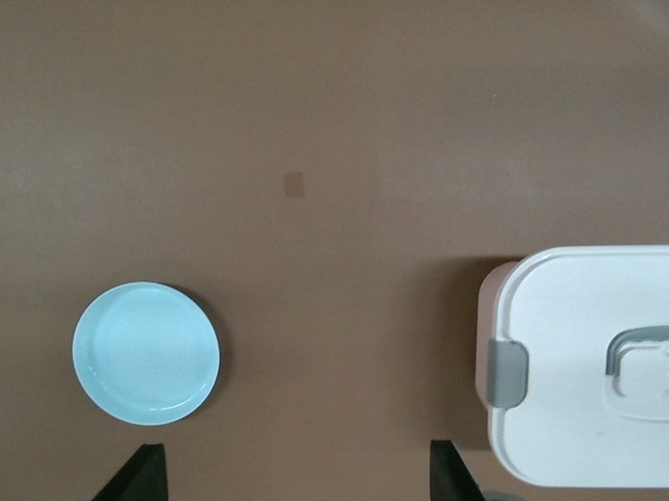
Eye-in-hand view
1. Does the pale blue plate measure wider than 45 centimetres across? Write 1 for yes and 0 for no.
0
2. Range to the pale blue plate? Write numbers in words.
Fifty-eight centimetres.
